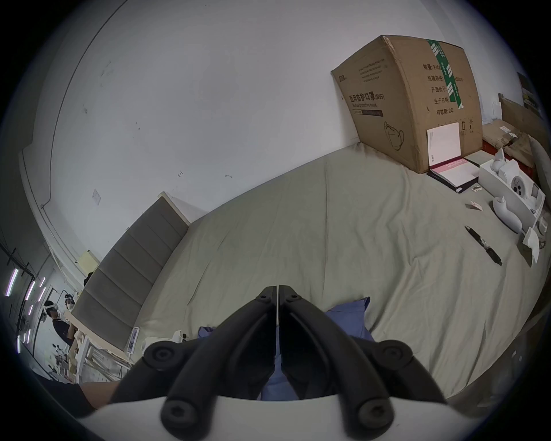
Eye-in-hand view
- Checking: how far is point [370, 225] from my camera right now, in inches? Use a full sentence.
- Measured from the camera, point [370, 225] is 15.5 inches away.
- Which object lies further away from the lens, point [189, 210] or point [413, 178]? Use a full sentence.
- Between point [189, 210] and point [413, 178], the greater distance from the camera belongs to point [189, 210].
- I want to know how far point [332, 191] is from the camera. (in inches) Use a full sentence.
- From where the picture was taken, point [332, 191] is about 23.9 inches away.
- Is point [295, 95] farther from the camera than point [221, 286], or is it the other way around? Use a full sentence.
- When point [295, 95] and point [221, 286] are compared by camera distance, the farther is point [295, 95].
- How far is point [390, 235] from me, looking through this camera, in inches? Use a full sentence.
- From where the picture was taken, point [390, 235] is about 13.3 inches away.
